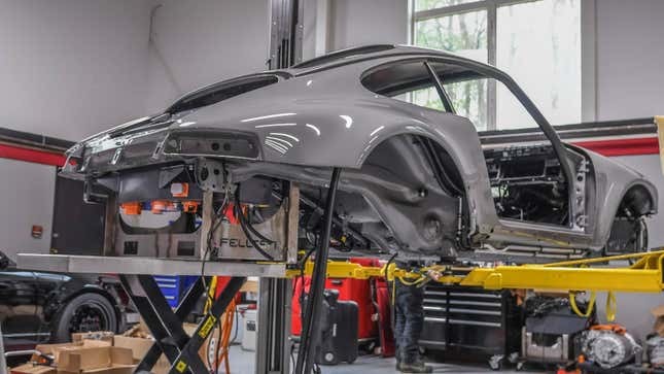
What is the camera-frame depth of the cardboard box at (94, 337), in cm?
519.1
